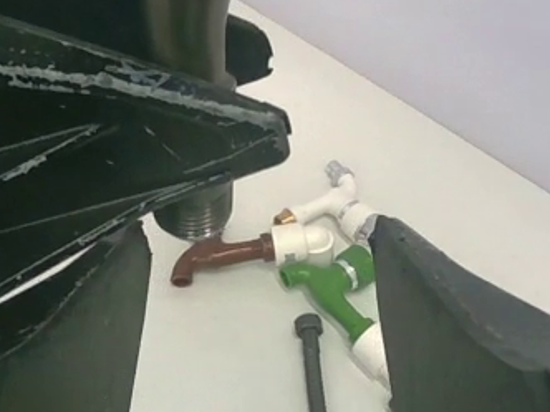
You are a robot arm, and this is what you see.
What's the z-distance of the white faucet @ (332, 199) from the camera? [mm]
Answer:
Roughly 657 mm.
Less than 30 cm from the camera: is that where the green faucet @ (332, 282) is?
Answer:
No
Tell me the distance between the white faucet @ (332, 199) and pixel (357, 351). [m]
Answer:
About 0.171 m.
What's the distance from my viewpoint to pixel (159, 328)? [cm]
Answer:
56.1 cm from the camera.
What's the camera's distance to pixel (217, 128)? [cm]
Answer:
Looks like 12.0 cm.
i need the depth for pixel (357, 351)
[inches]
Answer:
About 21.4 in.
